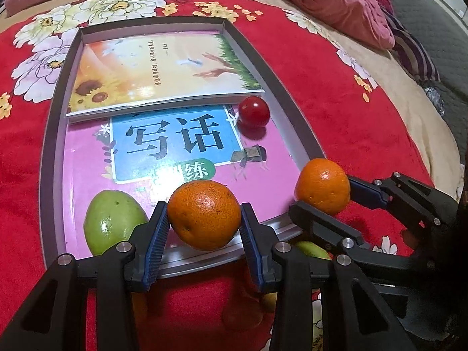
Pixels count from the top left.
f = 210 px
With 12 o'clock as straight ahead, which is closer to the direction of the sunflower book for a viewer in front of the camera looking back at it: 9 o'clock or 3 o'clock? 3 o'clock
Mirror this picture across its horizontal midline: is the sunflower book now left or right of centre? left
Looking at the front of a transparency of this image, is the orange located at [203, 210] on the right or left of the green fruit located at [112, 214]? right
If I poke the left side of the orange located at [203, 210], as seen in the image, does it move closer to the green fruit located at [112, 214]? no
